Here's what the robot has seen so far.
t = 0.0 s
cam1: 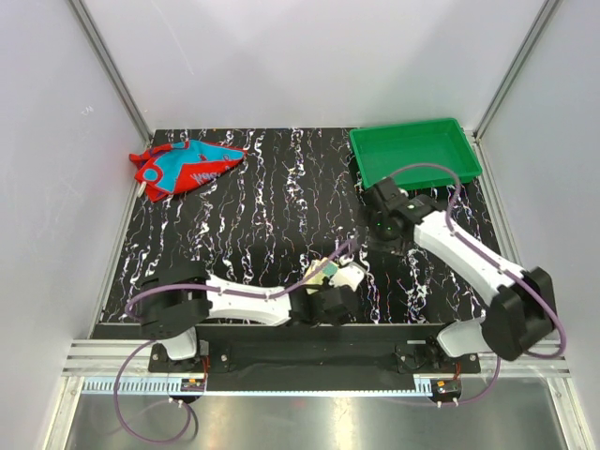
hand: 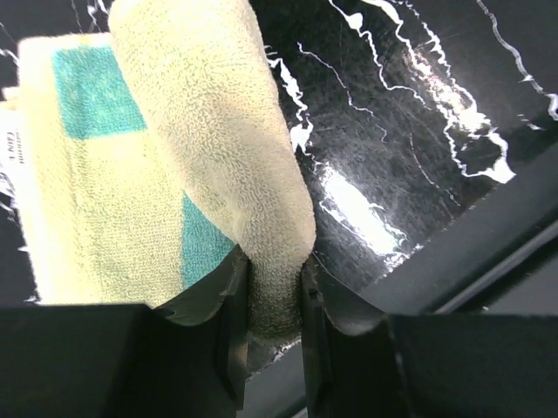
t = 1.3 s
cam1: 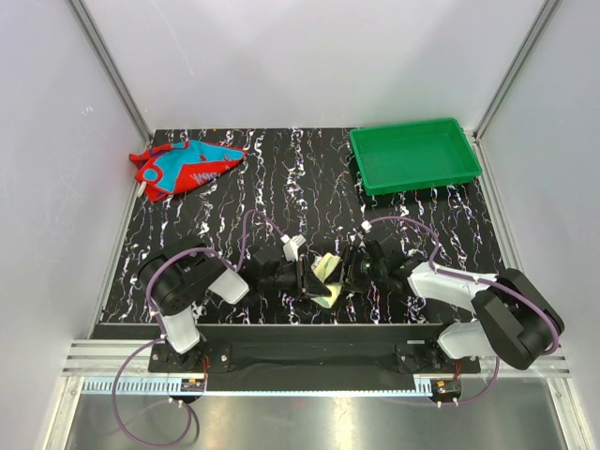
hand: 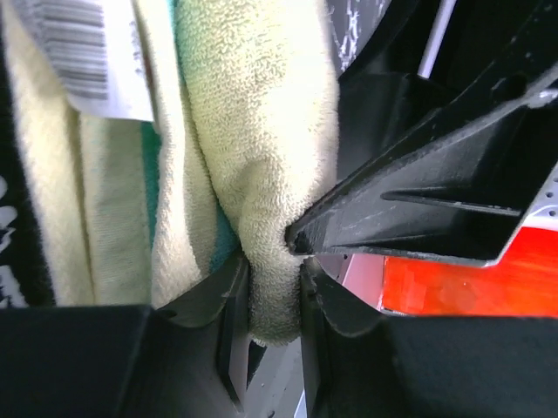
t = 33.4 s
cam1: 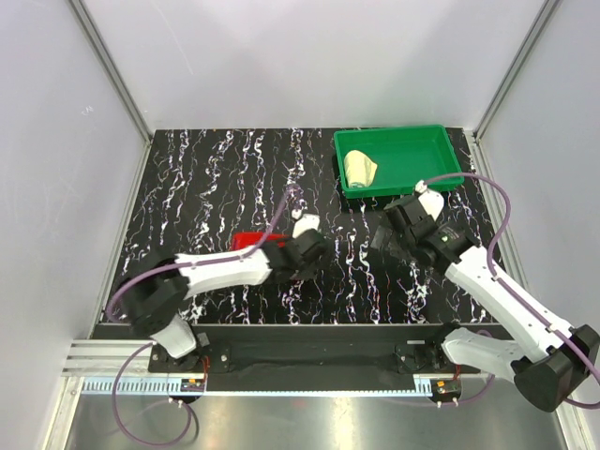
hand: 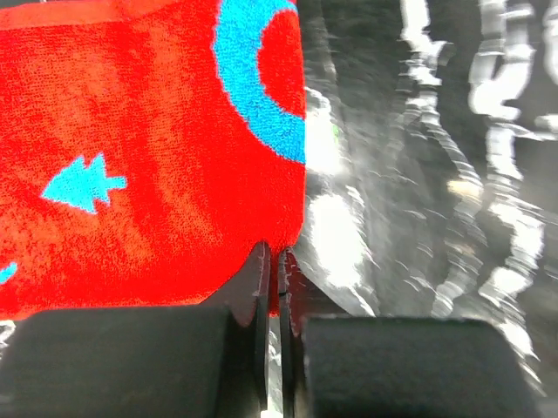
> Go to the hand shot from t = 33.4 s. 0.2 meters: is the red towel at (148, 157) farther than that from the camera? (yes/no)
no
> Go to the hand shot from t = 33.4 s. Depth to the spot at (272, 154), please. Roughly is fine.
0.13 meters.
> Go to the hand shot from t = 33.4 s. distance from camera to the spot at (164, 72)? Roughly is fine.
0.13 meters from the camera.
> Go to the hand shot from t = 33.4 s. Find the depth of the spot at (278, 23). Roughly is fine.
I'd estimate 0.13 meters.
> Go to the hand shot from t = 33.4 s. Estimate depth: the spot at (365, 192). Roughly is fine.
Looks like 0.17 meters.
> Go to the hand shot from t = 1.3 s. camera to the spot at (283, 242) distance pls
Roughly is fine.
About 0.12 meters.
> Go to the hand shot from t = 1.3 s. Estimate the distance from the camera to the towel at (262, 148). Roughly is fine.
The towel at (262, 148) sits about 0.11 meters away.
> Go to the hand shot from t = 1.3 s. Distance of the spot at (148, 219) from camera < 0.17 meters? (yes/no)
yes
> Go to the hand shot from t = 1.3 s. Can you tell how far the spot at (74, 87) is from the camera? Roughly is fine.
It's roughly 0.08 meters from the lens.
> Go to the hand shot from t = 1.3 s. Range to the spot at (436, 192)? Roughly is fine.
Roughly 0.12 meters from the viewpoint.
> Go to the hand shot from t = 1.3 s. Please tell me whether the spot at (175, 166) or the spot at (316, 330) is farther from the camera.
I think the spot at (175, 166).
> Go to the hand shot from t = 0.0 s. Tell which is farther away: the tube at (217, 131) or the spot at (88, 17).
The spot at (88, 17), it's more distant.
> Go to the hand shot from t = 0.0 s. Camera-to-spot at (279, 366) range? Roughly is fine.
It's about 0.17 meters away.
